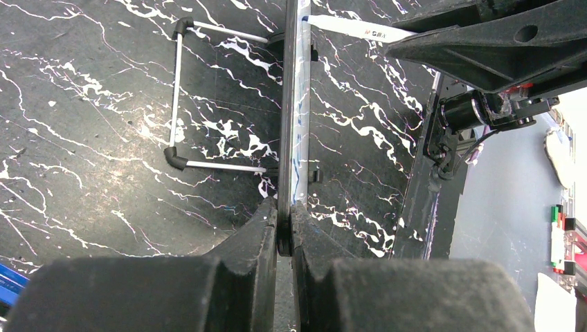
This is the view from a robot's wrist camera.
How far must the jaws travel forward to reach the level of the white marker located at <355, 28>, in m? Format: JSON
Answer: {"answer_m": 0.110}
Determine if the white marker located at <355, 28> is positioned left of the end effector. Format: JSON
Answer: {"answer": false}
